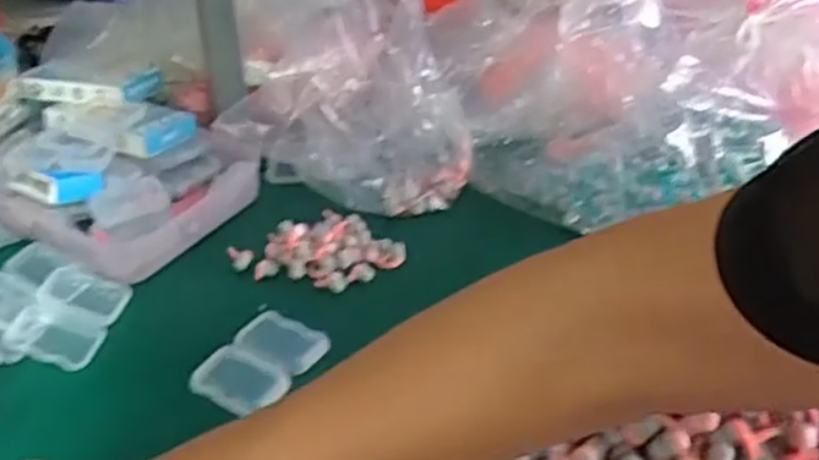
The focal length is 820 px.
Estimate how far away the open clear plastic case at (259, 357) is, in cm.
52.0
